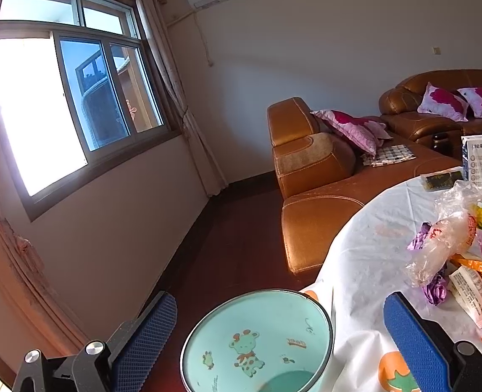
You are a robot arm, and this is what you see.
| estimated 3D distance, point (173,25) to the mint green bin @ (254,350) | 10.2 ft |
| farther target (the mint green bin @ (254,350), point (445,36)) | point (445,36) |
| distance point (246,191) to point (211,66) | 4.8 ft |
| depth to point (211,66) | 8.4 ft |
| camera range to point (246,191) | 9.6 ft |
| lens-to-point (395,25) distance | 6.7 ft |
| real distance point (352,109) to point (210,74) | 5.1 ft |
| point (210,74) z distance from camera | 8.5 ft |
